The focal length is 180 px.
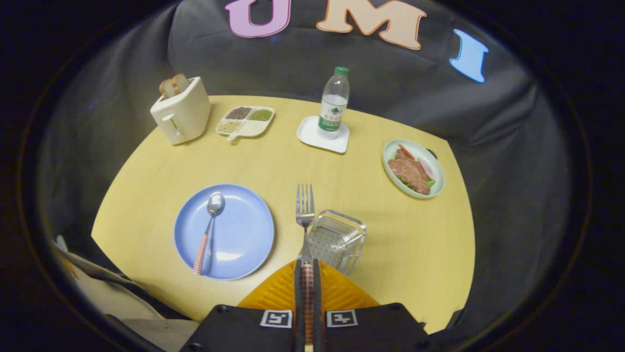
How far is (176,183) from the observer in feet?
1.222

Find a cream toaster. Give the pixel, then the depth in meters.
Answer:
(181, 112), 0.351 meters

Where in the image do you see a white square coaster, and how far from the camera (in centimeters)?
(308,133), 50.2 centimeters

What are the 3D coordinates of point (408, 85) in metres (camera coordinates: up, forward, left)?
(0.371, 0.483, -0.332)

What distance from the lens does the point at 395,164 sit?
16.78 inches

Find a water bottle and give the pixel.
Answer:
(334, 104)

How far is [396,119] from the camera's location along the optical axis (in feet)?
2.027

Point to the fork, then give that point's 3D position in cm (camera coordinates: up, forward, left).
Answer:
(305, 218), at (-5.4, 19.5, 0.8)

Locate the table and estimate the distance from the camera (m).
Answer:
[261, 162], 0.433 m

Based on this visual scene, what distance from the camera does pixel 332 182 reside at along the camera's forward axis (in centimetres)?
41.6

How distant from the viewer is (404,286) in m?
0.268

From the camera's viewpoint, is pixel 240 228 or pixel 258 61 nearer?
pixel 240 228

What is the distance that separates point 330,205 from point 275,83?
572 mm

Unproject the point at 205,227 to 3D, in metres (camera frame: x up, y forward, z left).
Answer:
(-0.115, 0.307, 0.221)

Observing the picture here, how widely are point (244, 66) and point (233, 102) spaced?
0.186 m

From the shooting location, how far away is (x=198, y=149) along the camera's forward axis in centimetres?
44.5

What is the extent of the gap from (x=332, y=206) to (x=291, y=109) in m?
0.406

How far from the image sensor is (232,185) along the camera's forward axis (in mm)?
350

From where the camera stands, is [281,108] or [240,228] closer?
[240,228]

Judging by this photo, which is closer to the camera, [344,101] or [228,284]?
[228,284]

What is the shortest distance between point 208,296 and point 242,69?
832 millimetres

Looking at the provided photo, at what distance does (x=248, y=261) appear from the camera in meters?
0.275
